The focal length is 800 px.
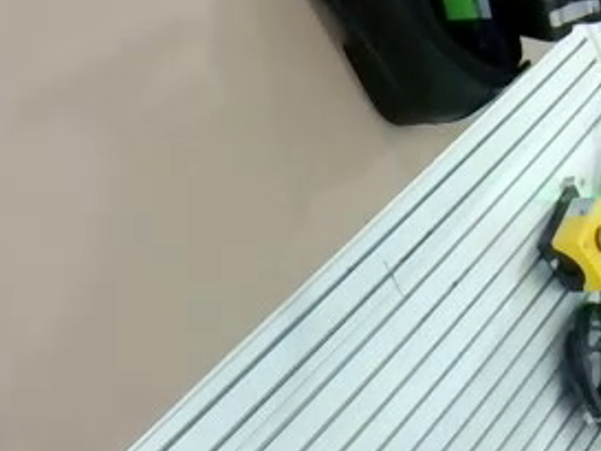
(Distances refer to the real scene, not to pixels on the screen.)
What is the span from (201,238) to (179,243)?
1.5 cm

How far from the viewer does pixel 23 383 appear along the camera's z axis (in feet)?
1.246

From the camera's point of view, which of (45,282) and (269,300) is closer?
(45,282)

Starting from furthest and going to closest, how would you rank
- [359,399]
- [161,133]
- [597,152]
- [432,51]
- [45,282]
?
[597,152]
[359,399]
[432,51]
[161,133]
[45,282]

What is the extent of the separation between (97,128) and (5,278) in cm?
9.5

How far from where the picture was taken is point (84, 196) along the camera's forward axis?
1.348ft

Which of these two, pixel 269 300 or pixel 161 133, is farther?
pixel 269 300

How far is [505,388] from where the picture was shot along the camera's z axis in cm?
81.8

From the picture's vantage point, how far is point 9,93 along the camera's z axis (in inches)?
15.33

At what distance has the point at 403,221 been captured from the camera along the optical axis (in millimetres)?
741

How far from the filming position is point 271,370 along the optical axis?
2.099ft

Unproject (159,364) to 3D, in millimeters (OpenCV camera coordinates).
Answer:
(-77, 75, 428)

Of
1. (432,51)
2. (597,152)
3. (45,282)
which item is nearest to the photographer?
(45,282)

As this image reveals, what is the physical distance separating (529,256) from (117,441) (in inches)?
22.65

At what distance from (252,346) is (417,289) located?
0.628 ft

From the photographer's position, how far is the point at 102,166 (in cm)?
41.8

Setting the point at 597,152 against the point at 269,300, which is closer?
the point at 269,300

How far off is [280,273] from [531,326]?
46.2 centimetres

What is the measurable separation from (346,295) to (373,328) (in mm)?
43

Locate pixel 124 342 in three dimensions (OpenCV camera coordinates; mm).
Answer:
(-94, 62, 417)

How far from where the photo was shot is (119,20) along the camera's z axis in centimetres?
43.1

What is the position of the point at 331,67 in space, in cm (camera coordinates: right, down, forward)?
(2.1, -10.5, 52.3)

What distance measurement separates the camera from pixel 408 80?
0.498m
